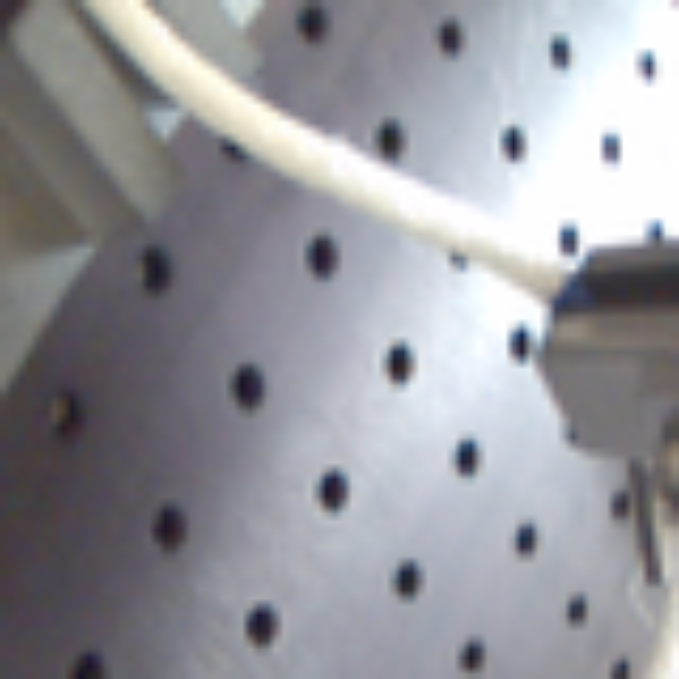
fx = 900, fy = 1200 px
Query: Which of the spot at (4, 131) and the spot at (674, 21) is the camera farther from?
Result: The spot at (674, 21).
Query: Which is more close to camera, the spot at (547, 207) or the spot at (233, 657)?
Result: The spot at (233, 657).
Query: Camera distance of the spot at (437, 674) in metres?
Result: ~0.190 metres.
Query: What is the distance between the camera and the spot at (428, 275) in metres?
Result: ~0.186 metres.
